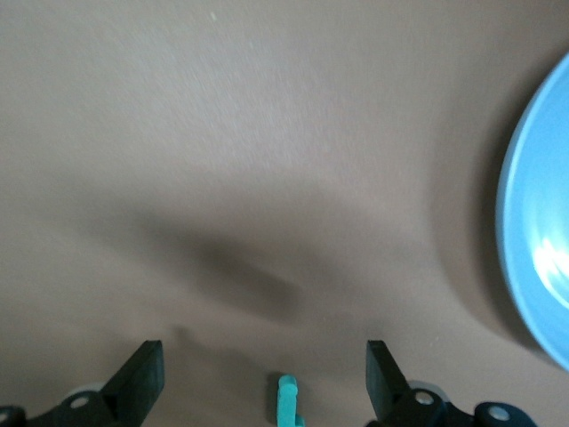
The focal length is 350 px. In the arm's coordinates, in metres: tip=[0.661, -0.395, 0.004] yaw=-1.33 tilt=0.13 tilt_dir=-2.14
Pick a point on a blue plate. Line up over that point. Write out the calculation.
Blue plate: at (537, 230)
Going straight down, the gripper lands at: (264, 333)
Offset right in the image ~ 0.141 m
Offset up in the image ~ 0.050 m
Image right, in the arm's axes = (cos(yaw), sin(yaw)) = (cos(-1.33), sin(-1.33)) = (0.238, -0.971)
Image up, in the arm's axes = (-sin(yaw), cos(yaw)) = (0.971, 0.238)
Move = offset right * image right + offset up * image up = 0.141 * (0.238, -0.971) + 0.050 * (0.971, 0.238) = (0.082, -0.125) m
New position = tip + move = (0.661, -0.395) + (0.082, -0.125) = (0.743, -0.520) m
Length of the move = sqrt(0.082**2 + (-0.125)**2) = 0.149 m
Lined up before moving (within 0.02 m)? 0.149 >= 0.02, so no
